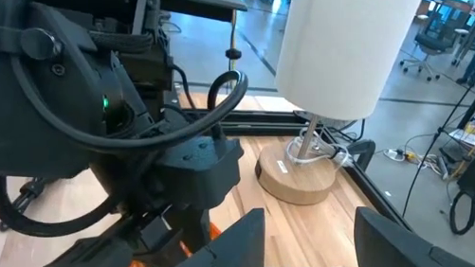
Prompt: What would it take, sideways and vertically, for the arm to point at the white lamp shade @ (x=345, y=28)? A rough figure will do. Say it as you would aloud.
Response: right by two inches, then up by three inches

